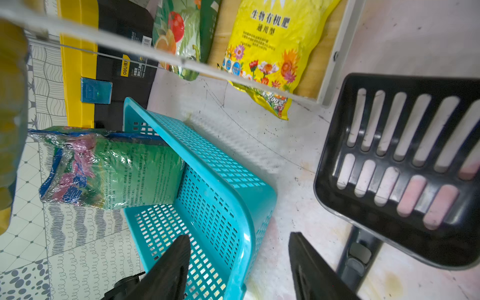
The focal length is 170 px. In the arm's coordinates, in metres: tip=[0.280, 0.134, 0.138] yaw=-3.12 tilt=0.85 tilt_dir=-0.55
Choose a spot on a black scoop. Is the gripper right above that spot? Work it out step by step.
Black scoop: at (399, 161)
Spot straight below the gripper: (317, 192)
Gap right in the picture ≈ 0.065 m
Gap up in the picture ≈ 0.040 m
Picture right, in the arm's axes = (cos(yaw), sin(yaw)) = (cos(-3.12), sin(-3.12)) = (-1.000, -0.022)
Picture up, in the arm's axes = (-sin(yaw), cos(yaw)) = (0.022, -1.000)
Move = gap right × picture right + gap up × picture up = 0.065 × (-1.000, -0.022) + 0.040 × (0.022, -1.000) = (-0.064, -0.041) m
Goal = tip + move = (0.280, 0.134) + (-0.064, -0.041) = (0.216, 0.093) m
Length of the move = √((-0.064)² + (-0.041)²) = 0.076 m
Lined up (within 0.02 m)? 0.076 ≥ 0.02, so no
